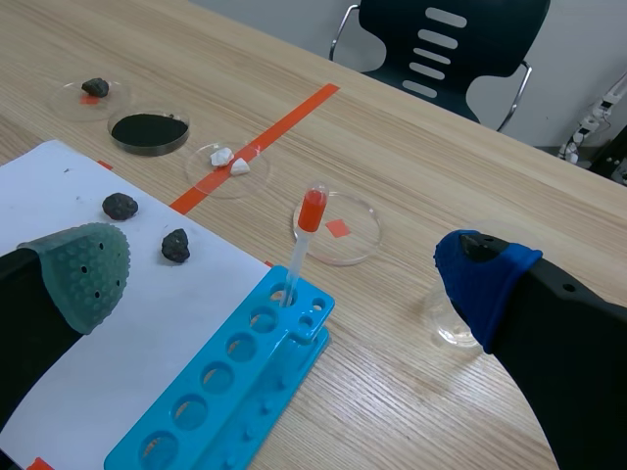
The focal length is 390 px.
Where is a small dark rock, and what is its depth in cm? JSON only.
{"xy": [120, 206], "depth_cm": 35.3}
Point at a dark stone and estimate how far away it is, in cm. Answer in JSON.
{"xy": [94, 87], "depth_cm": 46.3}
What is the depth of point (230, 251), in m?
0.358
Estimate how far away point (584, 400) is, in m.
0.070
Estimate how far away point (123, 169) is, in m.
0.405
